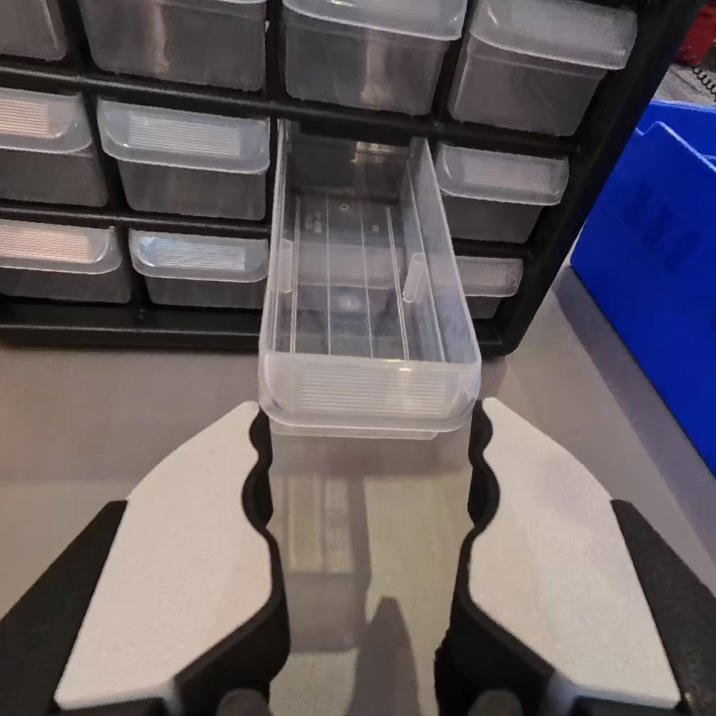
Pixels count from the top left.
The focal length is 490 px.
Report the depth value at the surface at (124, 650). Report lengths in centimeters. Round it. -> Maybe 6 centimeters.
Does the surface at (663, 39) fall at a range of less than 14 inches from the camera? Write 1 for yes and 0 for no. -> 1
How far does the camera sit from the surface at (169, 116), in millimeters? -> Depth: 185 millimeters.
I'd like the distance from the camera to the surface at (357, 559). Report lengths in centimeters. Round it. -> I'd say 18 centimeters.
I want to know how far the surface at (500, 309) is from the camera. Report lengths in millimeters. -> Roughly 264 millimeters.
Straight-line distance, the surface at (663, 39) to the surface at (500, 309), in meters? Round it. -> About 0.12 meters apart.
